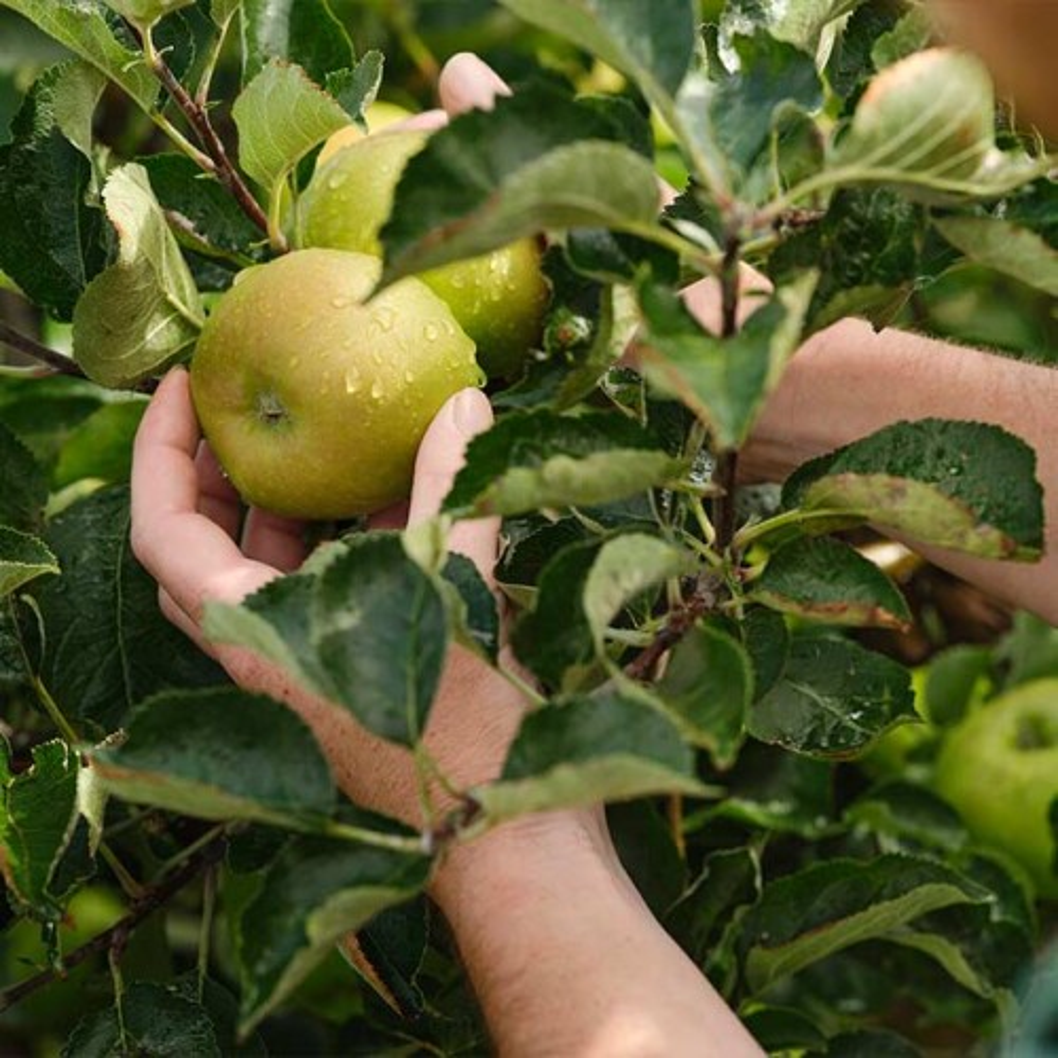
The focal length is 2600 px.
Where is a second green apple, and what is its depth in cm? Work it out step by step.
Location: (464, 284)
Edge pixels: (322, 166), (538, 339)
Size in pixels = √((538 - 322)² + (339 - 166)²) = 277 px
True size ≈ 8.2 cm
Depth = focal length · true size / size in pixels = 2600 · 8.2 / 277 = 77.0 cm
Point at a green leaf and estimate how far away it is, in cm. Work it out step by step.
Location: (515, 180)
Edge pixels: (384, 227), (631, 149)
Size in pixels = √((631 - 384)² + (227 - 149)²) = 259 px
True size ≈ 5.6 cm
Depth = focal length · true size / size in pixels = 2600 · 5.6 / 259 = 56.2 cm
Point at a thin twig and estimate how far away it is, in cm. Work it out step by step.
Location: (726, 458)
Edge pixels: (722, 546), (731, 238)
Size in pixels = √((731 - 722)² + (546 - 238)²) = 308 px
True size ≈ 7.8 cm
Depth = focal length · true size / size in pixels = 2600 · 7.8 / 308 = 65.8 cm
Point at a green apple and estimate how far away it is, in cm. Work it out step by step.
Location: (324, 381)
Edge pixels: (225, 470), (430, 290)
Size in pixels = √((430 - 225)² + (470 - 290)²) = 273 px
True size ≈ 7.7 cm
Depth = focal length · true size / size in pixels = 2600 · 7.7 / 273 = 73.3 cm
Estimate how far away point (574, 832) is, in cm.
71.6
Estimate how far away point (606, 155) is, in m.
0.56
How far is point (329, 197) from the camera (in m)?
0.77
